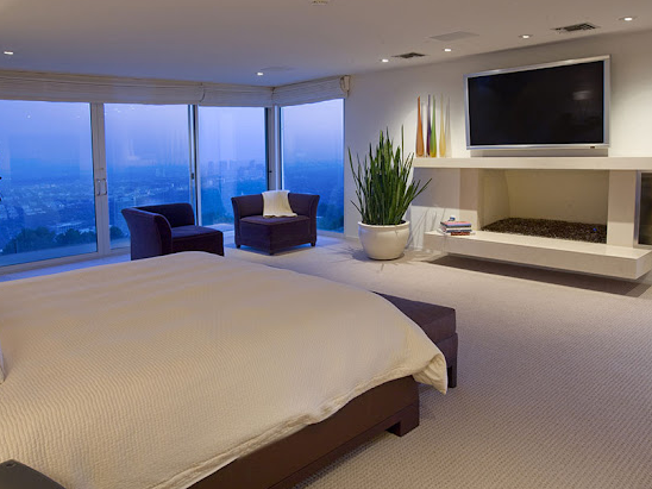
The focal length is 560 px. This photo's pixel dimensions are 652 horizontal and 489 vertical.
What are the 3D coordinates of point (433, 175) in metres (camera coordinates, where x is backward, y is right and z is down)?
(-6.63, 1.27, -0.82)

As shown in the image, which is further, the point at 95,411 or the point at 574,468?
the point at 574,468

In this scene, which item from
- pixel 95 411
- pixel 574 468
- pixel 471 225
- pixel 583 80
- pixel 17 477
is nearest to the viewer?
pixel 17 477

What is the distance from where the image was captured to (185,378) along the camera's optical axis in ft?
5.86

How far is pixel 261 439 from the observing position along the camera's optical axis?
189 centimetres

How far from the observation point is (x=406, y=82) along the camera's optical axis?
22.2ft

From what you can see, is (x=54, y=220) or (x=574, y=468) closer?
(x=574, y=468)

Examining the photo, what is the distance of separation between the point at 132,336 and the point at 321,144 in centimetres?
635

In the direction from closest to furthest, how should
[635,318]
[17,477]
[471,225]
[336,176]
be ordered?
[17,477], [635,318], [471,225], [336,176]

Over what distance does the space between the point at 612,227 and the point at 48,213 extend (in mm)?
6097

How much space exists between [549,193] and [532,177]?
26 centimetres

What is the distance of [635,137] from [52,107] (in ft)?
20.3

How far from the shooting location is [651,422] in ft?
8.84

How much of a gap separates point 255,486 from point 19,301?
1464 mm

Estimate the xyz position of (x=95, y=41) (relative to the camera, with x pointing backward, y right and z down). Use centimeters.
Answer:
(-462, -194, -171)

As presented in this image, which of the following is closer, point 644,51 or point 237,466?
point 237,466

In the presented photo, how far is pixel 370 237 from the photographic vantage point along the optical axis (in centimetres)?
626

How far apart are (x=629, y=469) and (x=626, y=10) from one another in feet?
10.6

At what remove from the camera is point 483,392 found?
301cm

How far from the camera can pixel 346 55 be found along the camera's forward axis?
5.72 meters

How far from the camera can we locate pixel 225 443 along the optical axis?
1.79 m

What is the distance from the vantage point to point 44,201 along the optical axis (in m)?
6.55

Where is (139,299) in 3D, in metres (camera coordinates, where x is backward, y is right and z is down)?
(-2.60, -0.87, 0.26)
